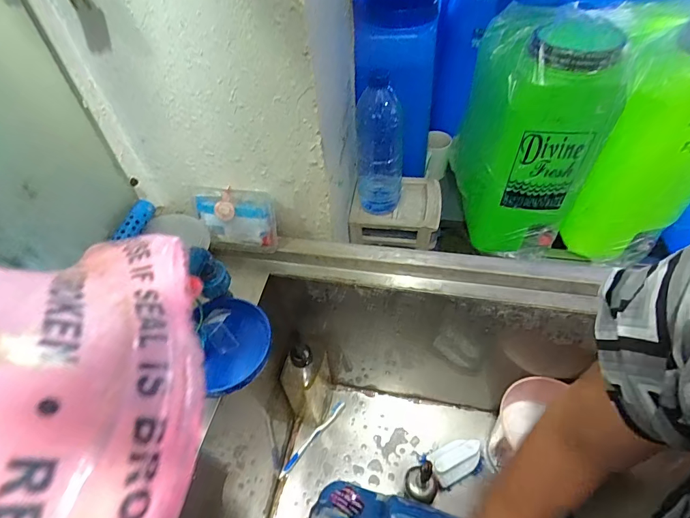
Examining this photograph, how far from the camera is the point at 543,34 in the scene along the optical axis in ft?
1.892

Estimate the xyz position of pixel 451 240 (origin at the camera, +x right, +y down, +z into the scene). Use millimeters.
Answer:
(229, -40, 834)

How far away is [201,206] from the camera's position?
0.531 meters

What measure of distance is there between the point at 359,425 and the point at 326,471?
0.107m

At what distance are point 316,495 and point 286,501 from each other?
2.14 inches

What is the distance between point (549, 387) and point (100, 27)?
2.644 ft

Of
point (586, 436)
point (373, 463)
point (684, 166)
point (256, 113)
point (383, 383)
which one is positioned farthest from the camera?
point (383, 383)

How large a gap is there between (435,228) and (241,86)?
1.367ft

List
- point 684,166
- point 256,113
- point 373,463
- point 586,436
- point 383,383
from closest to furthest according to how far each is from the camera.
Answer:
1. point 586,436
2. point 256,113
3. point 684,166
4. point 373,463
5. point 383,383

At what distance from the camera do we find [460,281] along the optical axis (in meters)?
0.524

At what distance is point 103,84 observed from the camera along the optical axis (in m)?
0.438

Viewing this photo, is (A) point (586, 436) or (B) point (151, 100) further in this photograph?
(B) point (151, 100)

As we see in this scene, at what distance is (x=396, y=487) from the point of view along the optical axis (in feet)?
2.374

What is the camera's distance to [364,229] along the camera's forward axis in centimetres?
72.6

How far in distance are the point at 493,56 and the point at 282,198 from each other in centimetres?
42.8

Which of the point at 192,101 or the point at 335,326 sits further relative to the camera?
the point at 335,326

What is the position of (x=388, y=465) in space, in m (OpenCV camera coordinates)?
(0.084, 0.400, 0.749)

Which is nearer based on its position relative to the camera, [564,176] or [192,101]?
[192,101]

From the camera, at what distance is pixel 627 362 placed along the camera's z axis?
269mm

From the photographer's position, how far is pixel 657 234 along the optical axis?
0.748 meters

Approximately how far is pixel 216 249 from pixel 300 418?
0.419 meters

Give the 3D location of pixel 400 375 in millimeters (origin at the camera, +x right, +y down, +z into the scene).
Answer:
(122, 256, 852)

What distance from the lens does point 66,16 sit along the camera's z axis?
386 millimetres
